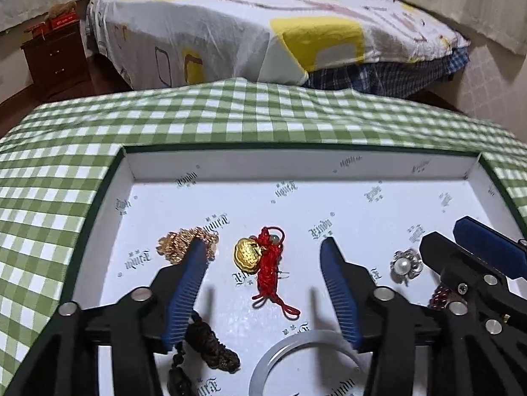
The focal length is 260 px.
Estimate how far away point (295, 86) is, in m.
0.366
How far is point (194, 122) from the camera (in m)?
0.253
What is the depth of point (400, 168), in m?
0.205
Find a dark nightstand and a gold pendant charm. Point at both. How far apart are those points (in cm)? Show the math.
Dark nightstand: at (56, 59), depth ≈ 125.5 cm
Gold pendant charm: at (248, 252), depth ≈ 15.5 cm
Offset across the image ≈ 167.6 cm
Depth offset = 125.5 - 15.5 = 110.0 cm
Distance = sqrt(offset across the image^2 + depth offset^2) = sqrt(167.6^2 + 110.0^2) = 200.5 cm
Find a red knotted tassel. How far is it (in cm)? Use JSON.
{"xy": [267, 277], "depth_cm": 14.2}
